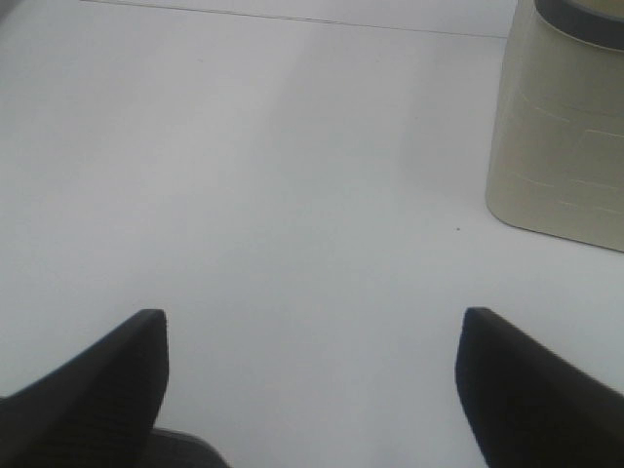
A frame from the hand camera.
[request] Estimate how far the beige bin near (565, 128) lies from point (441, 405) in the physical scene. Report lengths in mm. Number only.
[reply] 224
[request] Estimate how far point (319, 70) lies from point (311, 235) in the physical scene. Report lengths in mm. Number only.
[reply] 264
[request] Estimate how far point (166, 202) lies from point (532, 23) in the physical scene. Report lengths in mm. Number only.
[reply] 347
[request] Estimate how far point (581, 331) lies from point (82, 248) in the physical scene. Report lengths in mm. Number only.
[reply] 428
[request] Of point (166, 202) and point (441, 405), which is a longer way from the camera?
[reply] point (166, 202)
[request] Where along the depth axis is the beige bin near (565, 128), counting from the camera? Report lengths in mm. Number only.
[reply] 367
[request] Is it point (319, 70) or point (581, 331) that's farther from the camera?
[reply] point (319, 70)
